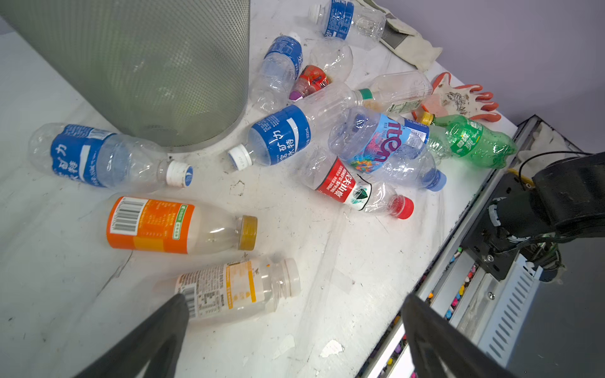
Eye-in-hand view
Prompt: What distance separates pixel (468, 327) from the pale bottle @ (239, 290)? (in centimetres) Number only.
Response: 31.5

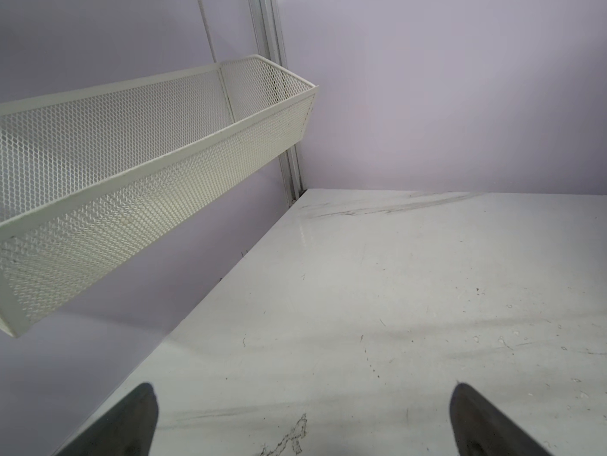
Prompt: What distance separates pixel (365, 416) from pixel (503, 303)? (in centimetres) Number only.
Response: 16.8

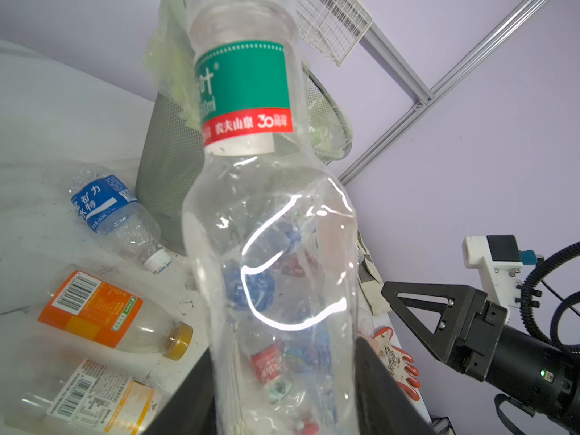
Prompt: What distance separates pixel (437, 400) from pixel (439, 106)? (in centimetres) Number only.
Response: 76.9

